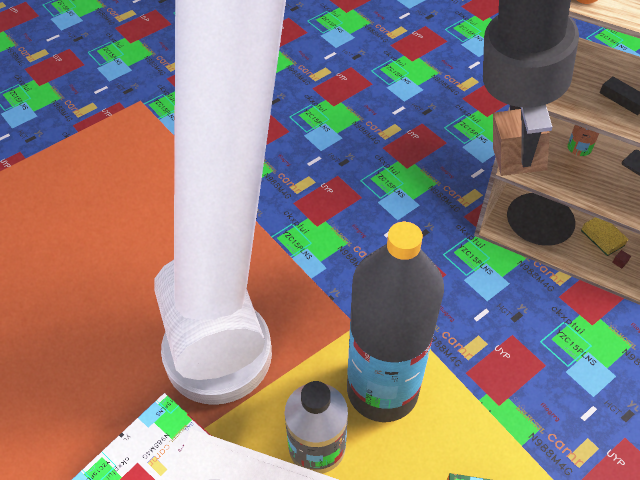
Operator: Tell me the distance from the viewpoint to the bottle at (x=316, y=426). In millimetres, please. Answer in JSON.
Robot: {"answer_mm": 739}
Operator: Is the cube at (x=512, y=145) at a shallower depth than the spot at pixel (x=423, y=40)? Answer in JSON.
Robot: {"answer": true}
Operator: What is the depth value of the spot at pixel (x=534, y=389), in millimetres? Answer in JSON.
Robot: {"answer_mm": 1847}
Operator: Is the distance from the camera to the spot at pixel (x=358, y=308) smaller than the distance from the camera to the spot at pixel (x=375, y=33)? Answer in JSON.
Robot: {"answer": true}
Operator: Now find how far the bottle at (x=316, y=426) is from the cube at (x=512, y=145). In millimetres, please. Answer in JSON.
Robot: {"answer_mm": 353}
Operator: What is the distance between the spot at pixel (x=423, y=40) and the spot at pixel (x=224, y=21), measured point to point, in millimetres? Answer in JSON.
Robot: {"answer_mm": 2299}
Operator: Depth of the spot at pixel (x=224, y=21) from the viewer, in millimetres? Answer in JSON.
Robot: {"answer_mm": 491}
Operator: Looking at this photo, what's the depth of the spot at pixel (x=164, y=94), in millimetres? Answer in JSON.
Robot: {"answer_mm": 2507}
